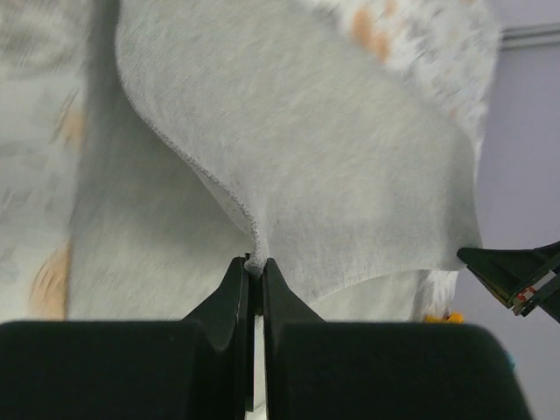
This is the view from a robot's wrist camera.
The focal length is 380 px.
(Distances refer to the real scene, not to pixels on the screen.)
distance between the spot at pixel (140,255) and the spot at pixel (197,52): 4 in
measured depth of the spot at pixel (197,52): 8 in
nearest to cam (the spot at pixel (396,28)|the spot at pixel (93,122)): the spot at pixel (93,122)
